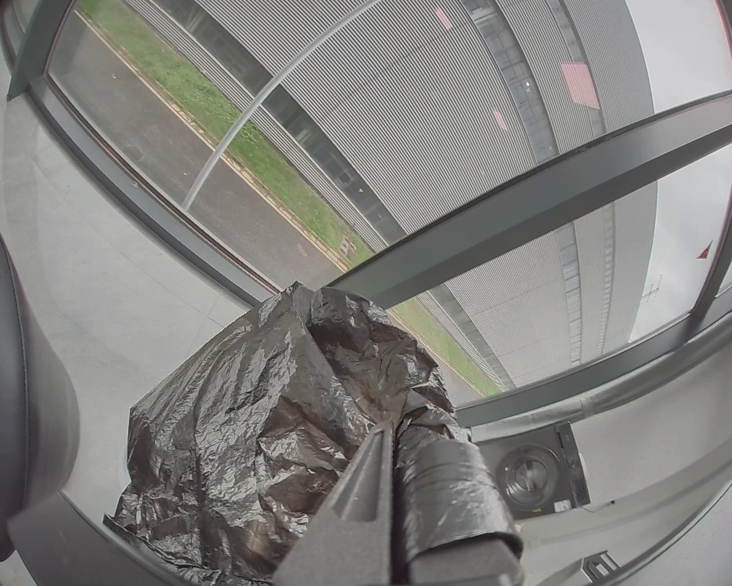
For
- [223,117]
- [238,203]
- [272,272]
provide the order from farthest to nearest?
1. [272,272]
2. [238,203]
3. [223,117]

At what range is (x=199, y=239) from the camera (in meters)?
0.71

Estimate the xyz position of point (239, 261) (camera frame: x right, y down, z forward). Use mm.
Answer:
(-451, -113, 813)

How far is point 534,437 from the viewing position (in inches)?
48.13

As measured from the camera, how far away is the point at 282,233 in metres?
0.70

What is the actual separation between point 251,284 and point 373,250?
0.45 metres

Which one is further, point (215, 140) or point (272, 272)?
point (272, 272)

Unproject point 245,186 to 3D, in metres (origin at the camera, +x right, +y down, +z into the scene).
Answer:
(-0.336, -0.291, 0.606)

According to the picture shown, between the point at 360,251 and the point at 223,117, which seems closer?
the point at 223,117

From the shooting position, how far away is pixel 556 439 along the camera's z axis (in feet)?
3.56

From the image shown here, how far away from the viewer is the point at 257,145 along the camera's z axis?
526mm

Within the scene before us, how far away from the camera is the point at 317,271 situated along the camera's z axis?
0.81m

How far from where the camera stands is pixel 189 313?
63.8 cm

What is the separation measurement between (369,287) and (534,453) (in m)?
1.55

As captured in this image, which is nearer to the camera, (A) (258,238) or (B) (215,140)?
(B) (215,140)

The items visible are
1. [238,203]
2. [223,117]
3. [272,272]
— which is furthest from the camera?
[272,272]

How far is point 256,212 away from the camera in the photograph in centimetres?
65.7

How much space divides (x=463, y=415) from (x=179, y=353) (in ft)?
6.11

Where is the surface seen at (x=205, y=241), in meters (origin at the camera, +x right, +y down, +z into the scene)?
(-0.534, -0.170, 0.721)

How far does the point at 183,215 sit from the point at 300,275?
1.459 feet

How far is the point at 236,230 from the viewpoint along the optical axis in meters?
0.71

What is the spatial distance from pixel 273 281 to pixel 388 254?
454mm

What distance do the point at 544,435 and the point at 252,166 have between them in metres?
2.02
